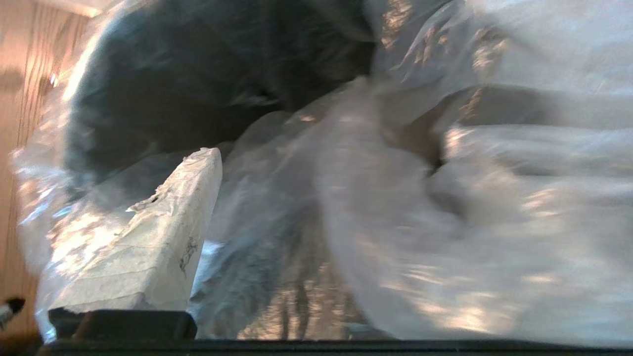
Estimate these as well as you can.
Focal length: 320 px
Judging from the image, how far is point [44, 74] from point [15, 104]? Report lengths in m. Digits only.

0.075

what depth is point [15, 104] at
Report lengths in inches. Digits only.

20.1

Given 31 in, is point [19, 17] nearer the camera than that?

yes

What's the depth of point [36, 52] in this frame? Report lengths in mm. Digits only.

496

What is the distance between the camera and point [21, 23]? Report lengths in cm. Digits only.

49.7

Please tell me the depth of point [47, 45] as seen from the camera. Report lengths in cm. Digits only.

49.2

